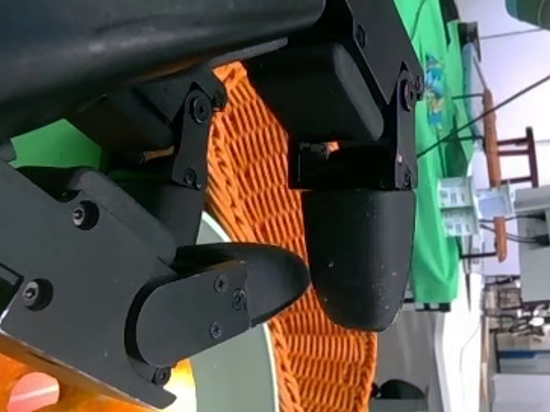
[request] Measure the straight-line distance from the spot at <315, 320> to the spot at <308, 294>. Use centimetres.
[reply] 2 centimetres.
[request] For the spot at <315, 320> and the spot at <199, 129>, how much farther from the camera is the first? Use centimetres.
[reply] 35 centimetres.
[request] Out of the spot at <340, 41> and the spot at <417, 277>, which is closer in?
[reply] The spot at <340, 41>.
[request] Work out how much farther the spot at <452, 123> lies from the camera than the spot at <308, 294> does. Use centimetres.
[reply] 66 centimetres.
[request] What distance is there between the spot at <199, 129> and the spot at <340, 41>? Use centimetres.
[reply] 4 centimetres.
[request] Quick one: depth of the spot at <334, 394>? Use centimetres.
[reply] 46 centimetres.
